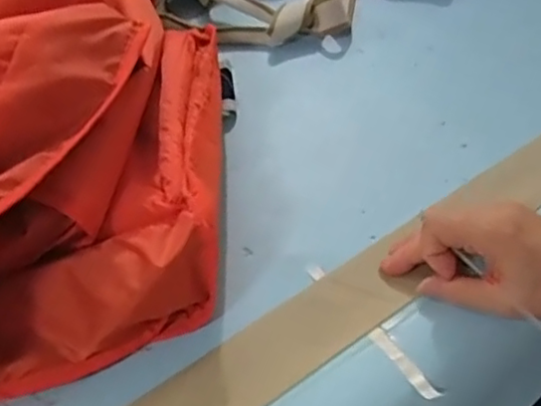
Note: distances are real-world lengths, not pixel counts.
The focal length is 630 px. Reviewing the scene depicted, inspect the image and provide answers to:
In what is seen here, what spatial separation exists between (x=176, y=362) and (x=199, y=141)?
0.16 m

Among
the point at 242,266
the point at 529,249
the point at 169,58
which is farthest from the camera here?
the point at 169,58

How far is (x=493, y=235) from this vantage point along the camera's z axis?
382 millimetres

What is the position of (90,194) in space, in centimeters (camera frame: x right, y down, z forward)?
(-11.8, -0.5, 43.2)

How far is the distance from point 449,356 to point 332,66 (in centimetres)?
33.4

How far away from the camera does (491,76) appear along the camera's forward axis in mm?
584

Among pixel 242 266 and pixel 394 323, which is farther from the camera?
pixel 242 266

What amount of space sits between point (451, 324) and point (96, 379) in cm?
23.8

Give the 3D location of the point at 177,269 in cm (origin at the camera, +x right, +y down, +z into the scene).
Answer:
(-5.7, 4.2, 40.5)

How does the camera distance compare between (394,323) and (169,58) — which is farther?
(169,58)

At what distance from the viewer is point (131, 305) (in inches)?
16.04

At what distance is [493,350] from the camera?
0.40 metres

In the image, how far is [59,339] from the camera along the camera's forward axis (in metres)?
0.41

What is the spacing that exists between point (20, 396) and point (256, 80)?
1.137 feet

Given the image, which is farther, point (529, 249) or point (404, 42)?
point (404, 42)

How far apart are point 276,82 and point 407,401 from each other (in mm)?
345

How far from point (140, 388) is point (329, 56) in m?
0.38

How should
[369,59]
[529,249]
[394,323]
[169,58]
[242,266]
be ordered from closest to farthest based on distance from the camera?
1. [529,249]
2. [394,323]
3. [242,266]
4. [169,58]
5. [369,59]

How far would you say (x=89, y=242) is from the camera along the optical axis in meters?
0.43

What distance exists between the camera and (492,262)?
0.39 metres

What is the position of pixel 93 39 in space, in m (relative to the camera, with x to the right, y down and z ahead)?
(-0.117, -0.110, 0.444)

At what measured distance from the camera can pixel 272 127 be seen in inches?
23.25

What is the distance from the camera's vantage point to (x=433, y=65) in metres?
0.62
